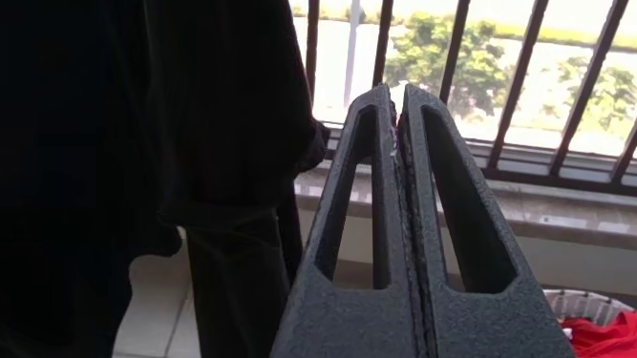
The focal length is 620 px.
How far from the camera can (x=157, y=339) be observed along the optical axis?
1282 mm

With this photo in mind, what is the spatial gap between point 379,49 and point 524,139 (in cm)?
37.2

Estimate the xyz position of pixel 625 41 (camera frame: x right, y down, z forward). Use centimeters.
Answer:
(52.9, -23.7, 103.6)

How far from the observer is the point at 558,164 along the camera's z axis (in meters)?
1.205

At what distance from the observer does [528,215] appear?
3.962 feet

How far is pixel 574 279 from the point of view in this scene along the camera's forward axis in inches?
51.24

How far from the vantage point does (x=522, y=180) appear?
4.034ft

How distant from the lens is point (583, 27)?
102.0 centimetres

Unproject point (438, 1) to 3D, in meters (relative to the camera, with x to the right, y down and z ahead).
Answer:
(0.202, -0.299, 1.017)

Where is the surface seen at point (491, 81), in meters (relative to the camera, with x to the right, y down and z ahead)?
(0.319, -0.180, 1.126)

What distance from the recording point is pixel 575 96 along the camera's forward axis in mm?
1123

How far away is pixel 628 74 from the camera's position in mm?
1084

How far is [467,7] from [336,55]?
0.833ft

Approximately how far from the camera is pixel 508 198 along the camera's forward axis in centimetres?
122.5
